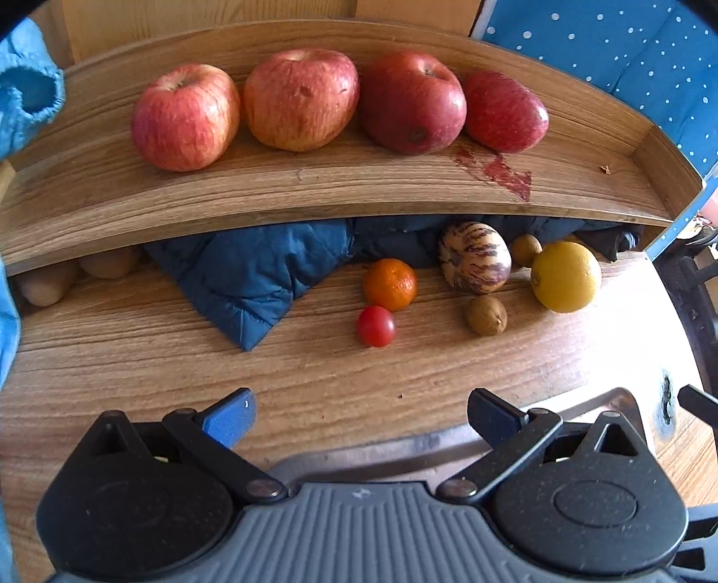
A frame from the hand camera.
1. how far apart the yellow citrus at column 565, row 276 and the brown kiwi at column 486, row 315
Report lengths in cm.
about 7.1 cm
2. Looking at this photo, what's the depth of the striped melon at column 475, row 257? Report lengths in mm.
about 196 mm
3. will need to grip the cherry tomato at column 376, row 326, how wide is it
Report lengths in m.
about 0.022 m
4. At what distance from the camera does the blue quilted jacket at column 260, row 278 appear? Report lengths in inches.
about 7.1 in
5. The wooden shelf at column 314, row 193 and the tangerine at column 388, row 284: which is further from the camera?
the tangerine
